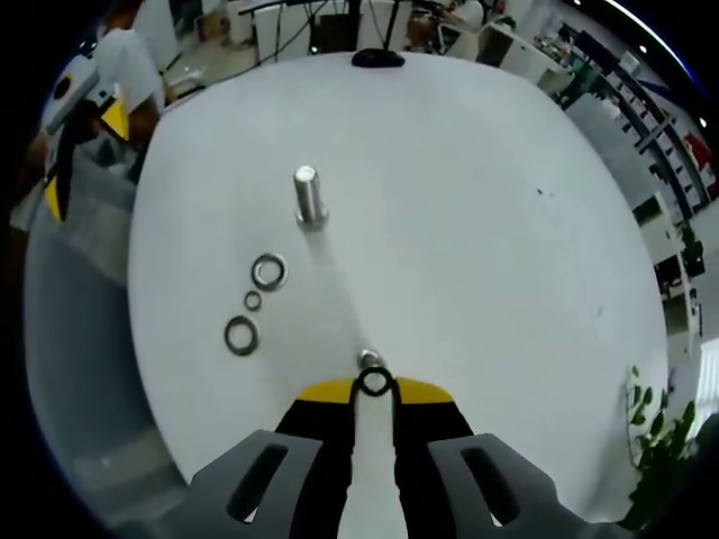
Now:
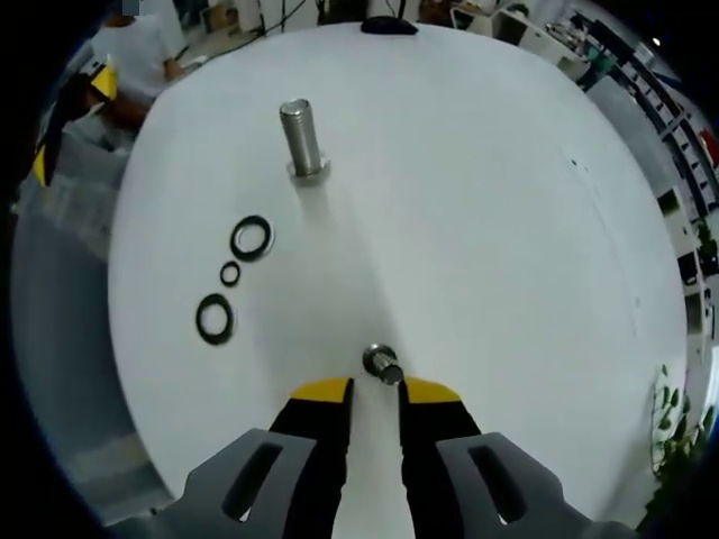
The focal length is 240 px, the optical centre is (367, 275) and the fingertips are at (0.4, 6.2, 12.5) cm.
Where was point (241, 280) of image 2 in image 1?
[262, 306]
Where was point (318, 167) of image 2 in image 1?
[321, 216]
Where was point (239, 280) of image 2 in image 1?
[261, 305]
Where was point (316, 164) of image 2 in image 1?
[319, 214]
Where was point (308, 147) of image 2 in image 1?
[314, 202]
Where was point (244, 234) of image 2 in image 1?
[262, 269]
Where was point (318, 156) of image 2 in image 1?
[321, 207]
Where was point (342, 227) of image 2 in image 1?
[340, 264]
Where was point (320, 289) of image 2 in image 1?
[325, 312]
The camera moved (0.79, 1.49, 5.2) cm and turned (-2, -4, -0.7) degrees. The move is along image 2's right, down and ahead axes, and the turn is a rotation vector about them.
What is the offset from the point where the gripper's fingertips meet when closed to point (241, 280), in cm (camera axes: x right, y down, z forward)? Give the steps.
In image 1: (262, 306)
Lens distortion: too large to triangulate
Depth ≈ 14.5 cm
Right of the camera ≈ -8.5 cm
Down from the camera ≈ 0.4 cm
Offset = (right, down, depth) − fingertips = (-8.5, 0.4, 14.5) − (0.4, 6.2, 12.5) = (-8.9, -5.8, 2.0) cm
Would closing now pinch that exact spot? no
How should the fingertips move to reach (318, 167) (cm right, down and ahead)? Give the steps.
In image 1: (321, 216)
Lens distortion: too large to triangulate
Depth ≈ 15.4 cm
Right of the camera ≈ -3.5 cm
Down from the camera ≈ -7.6 cm
Offset = (right, down, depth) − fingertips = (-3.5, -7.6, 15.4) − (0.4, 6.2, 12.5) = (-3.9, -13.8, 2.9) cm
Would closing now pinch that exact spot? no
